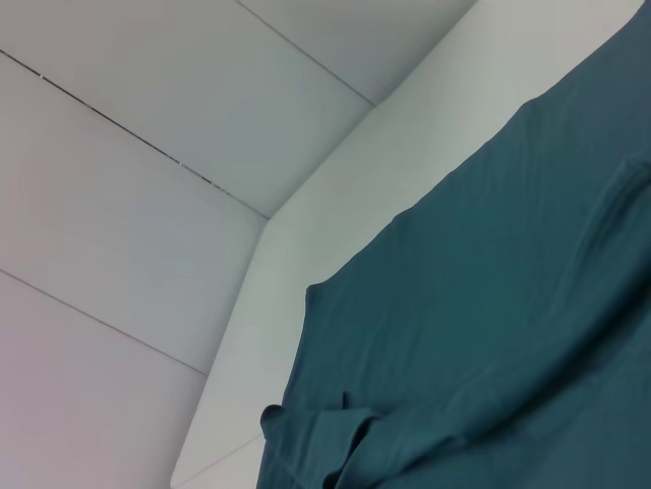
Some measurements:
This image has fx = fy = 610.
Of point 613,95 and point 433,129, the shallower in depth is point 613,95.
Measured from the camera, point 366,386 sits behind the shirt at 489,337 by 12.0 centimetres.
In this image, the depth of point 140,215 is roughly 116.8 centimetres.
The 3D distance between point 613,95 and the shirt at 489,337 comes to 21.3 centimetres.
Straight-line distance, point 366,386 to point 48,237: 71.4 centimetres.
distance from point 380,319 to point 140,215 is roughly 69.7 centimetres
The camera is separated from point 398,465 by 45.3 centimetres.
